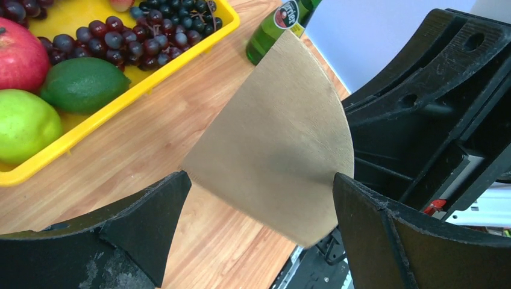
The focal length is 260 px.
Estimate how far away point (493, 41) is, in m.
0.098
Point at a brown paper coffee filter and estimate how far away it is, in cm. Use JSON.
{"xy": [270, 152], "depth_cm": 14.4}
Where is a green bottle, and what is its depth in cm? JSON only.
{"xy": [290, 17], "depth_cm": 38.9}
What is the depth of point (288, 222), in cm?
17.1
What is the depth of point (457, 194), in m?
0.129
